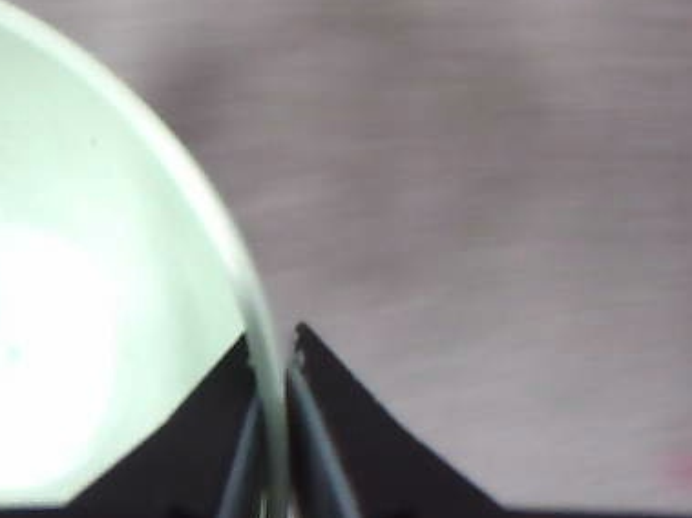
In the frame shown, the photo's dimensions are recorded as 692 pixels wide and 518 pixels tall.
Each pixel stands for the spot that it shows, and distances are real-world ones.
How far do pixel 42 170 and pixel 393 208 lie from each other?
114 millimetres

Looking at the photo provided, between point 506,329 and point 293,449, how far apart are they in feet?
0.426

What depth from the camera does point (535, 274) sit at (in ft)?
0.761

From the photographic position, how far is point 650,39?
0.233 meters

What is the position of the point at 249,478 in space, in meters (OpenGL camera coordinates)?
(-0.012, -0.026, -0.101)

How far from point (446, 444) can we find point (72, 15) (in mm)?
182

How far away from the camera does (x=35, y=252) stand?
0.160m

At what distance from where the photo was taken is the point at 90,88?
13.7cm

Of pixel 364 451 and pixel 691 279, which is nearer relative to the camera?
pixel 364 451

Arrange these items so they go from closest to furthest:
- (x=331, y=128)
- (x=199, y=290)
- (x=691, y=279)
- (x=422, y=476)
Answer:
1. (x=422, y=476)
2. (x=199, y=290)
3. (x=691, y=279)
4. (x=331, y=128)

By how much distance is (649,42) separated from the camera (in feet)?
0.764

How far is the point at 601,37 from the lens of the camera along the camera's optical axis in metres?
0.235

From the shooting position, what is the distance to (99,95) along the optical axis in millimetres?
137

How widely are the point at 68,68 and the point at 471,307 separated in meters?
0.136

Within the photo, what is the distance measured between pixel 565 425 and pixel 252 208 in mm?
106

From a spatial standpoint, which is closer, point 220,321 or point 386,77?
point 220,321

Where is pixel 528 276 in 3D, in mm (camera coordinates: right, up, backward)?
(50, -4, -232)

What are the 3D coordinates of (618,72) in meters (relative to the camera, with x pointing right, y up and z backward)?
(0.075, 0.052, -0.234)

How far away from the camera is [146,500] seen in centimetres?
8.2

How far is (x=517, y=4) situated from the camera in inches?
9.46

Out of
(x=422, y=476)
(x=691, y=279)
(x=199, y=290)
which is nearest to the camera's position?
(x=422, y=476)

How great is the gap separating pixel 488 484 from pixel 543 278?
0.057m

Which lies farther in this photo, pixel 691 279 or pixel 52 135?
pixel 691 279
